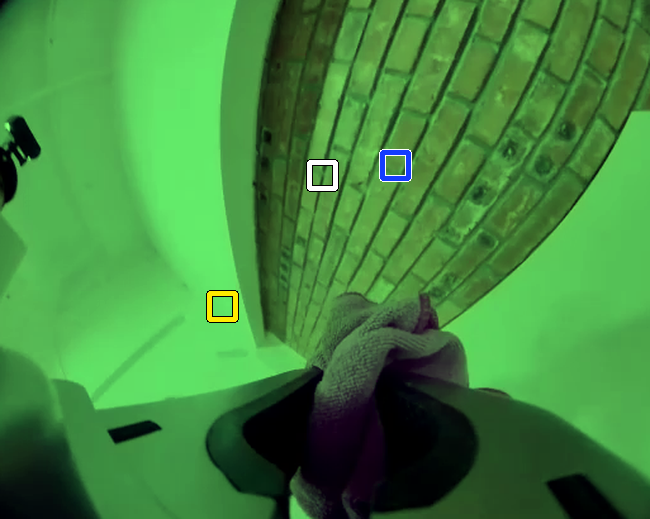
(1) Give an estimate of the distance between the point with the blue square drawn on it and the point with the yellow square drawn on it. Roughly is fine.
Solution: Roughly 1231 millimetres
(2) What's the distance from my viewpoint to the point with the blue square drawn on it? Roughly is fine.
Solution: Roughly 343 millimetres
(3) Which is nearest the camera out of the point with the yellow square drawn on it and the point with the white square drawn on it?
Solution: The point with the white square drawn on it
